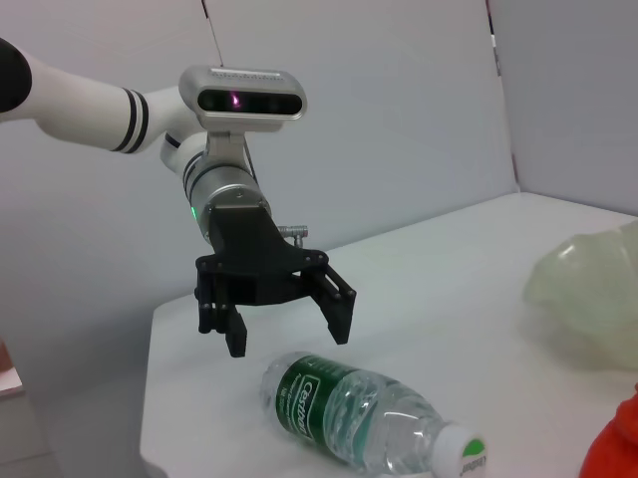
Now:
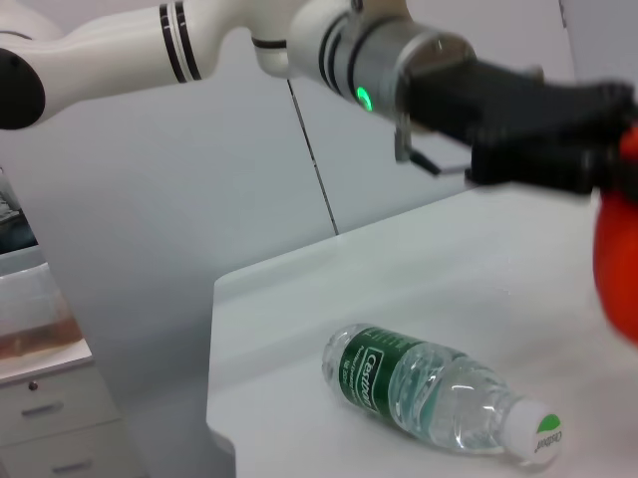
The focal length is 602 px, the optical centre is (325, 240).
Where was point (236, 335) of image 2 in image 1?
[174, 363]
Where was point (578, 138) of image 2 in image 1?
moved
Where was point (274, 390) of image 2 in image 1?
[211, 419]
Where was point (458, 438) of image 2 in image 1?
[389, 464]
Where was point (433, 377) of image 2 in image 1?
[366, 404]
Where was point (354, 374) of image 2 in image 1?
[290, 402]
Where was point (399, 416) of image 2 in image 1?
[333, 444]
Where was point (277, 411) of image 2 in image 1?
[213, 440]
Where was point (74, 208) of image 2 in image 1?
[8, 231]
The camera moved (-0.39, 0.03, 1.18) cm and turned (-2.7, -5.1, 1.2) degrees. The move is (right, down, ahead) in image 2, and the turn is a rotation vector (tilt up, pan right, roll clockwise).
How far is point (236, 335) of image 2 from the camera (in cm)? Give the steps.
Same point in image 1: (174, 363)
Lens distortion: small
Corrected for the turn = (174, 363) rotated by (2.7, 5.1, -1.2) degrees = (233, 334)
Shift in x = 233 - 236 = -3 px, too small to triangulate
Estimated depth ≈ 67.2 cm
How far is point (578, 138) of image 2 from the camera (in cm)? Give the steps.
Same point in image 1: it moved, so can't triangulate
Estimated depth ≈ 31.8 cm
